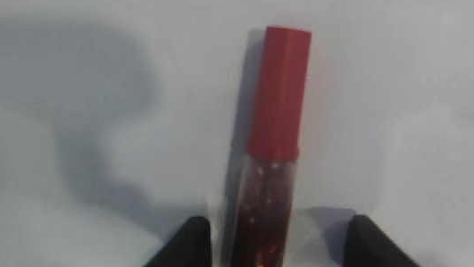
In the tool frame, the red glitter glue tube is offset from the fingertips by 0.3 centimetres to the left, 1.6 centimetres up and 0.1 centimetres back.
